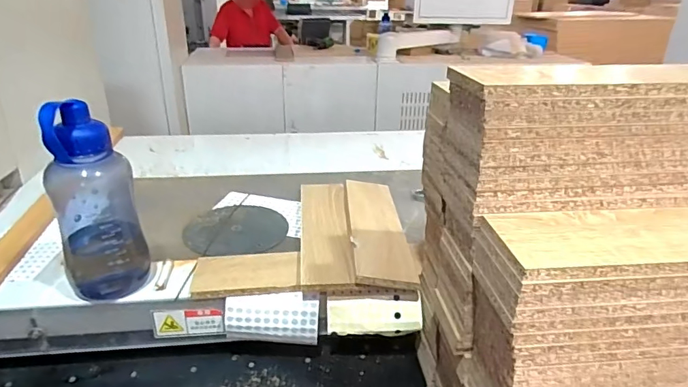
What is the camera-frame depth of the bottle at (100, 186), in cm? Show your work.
Edges: (72, 98), (113, 299)
Real span parallel to the image plane ≈ 27.8 cm
Span in pixels = √((113 − 72)² + (299 − 98)²) = 205 px
Focal length ≈ 460 px
Depth = focal length × real span ÷ span in pixels = 460 × 27.8 ÷ 205 = 62.4 cm
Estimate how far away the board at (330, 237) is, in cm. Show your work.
Edges: (322, 184), (326, 291)
Real span parallel to the image plane ≈ 18.5 cm
Span in pixels = √((326 − 322)² + (291 − 184)²) = 107 px
Depth = focal length × real span ÷ span in pixels = 460 × 18.5 ÷ 107 = 79.5 cm
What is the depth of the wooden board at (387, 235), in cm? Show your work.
Edges: (376, 183), (389, 287)
Real span parallel to the image plane ≈ 18.1 cm
Span in pixels = √((389 − 376)² + (287 − 183)²) = 105 px
Depth = focal length × real span ÷ span in pixels = 460 × 18.1 ÷ 105 = 79.3 cm
